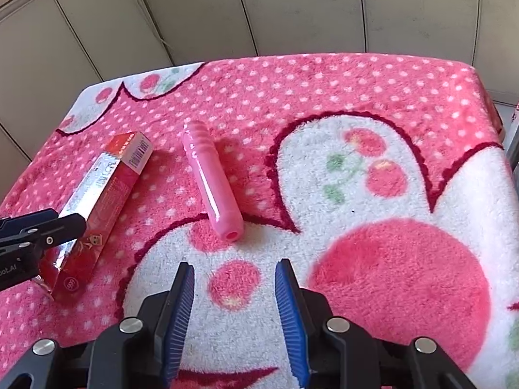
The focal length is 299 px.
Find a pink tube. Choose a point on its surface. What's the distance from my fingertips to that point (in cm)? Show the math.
Where the fingertips would meet: at (236, 275), depth ≈ 12.9 cm
Pink tube: at (213, 188), depth ≈ 20.2 cm
Forward = object depth - fingertip depth = 20.2 - 12.9 = 7.3 cm
Right of the fingertips ≈ -1.5 cm
Down from the fingertips ≈ -3.9 cm
Straight-line distance = √(forward² + right² + down²) = √(7.3² + (-1.5)² + (-3.9)²) = 8.4 cm
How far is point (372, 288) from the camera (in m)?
0.147
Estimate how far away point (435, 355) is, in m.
0.059
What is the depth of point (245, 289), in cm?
17.0
